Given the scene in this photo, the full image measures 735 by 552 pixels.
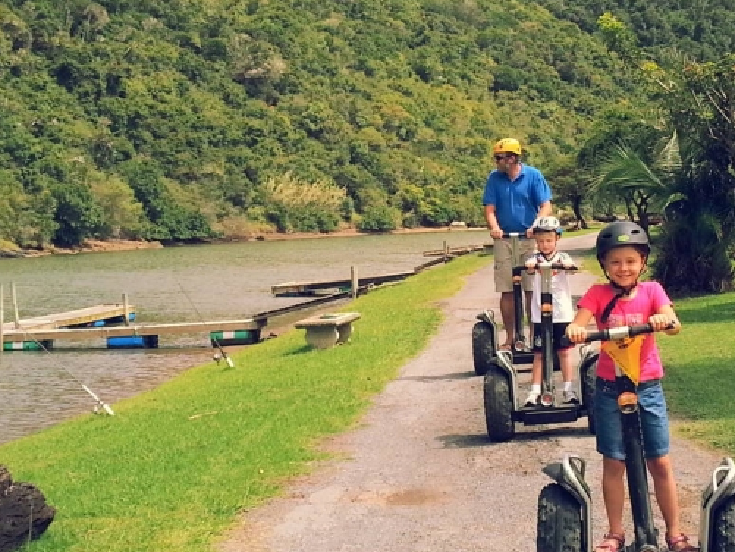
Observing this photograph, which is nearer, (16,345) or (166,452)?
(166,452)

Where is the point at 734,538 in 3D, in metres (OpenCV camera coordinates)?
(1.60, 1.14, 4.85)

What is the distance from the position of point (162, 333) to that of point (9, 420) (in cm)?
1033

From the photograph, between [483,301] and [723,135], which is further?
[483,301]

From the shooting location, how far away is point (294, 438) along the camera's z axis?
396 inches

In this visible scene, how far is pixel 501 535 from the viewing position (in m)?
6.49

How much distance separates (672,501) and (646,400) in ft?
1.65

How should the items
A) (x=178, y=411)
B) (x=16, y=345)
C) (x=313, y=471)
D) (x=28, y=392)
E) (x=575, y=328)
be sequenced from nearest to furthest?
(x=575, y=328), (x=313, y=471), (x=178, y=411), (x=28, y=392), (x=16, y=345)

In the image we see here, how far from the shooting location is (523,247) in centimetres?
1011

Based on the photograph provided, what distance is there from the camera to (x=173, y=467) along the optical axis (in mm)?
9682

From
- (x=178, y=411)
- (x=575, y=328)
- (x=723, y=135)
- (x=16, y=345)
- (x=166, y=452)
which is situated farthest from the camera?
(x=16, y=345)

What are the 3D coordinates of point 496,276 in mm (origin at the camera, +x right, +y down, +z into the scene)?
(1185, 7, 10242)

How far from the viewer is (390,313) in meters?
23.6

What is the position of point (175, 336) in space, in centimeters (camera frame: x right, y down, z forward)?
(-523, 166, 3071)

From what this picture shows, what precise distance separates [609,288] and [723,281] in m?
15.2

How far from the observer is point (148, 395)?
59.8ft

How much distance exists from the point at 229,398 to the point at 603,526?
8.62 meters

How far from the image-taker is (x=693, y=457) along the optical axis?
26.2 ft

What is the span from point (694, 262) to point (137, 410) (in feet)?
32.9

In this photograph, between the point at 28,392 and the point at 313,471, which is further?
the point at 28,392

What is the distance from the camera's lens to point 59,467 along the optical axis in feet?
36.8

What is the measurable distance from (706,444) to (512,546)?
2792 mm

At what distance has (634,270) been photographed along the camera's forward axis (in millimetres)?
5179
